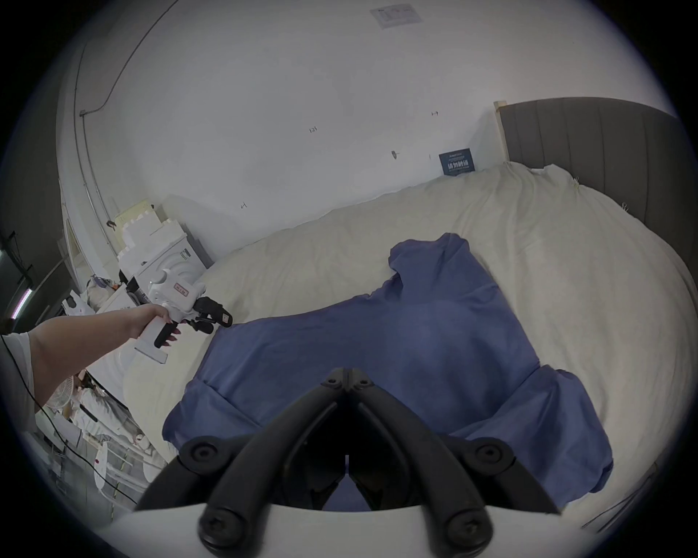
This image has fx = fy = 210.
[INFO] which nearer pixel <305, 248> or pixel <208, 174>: pixel <305, 248>
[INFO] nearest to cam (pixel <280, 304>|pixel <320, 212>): pixel <280, 304>
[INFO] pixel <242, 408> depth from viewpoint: 9.9 inches
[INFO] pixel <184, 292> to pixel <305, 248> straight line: 17.1 inches
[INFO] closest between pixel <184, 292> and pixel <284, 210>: pixel <184, 292>
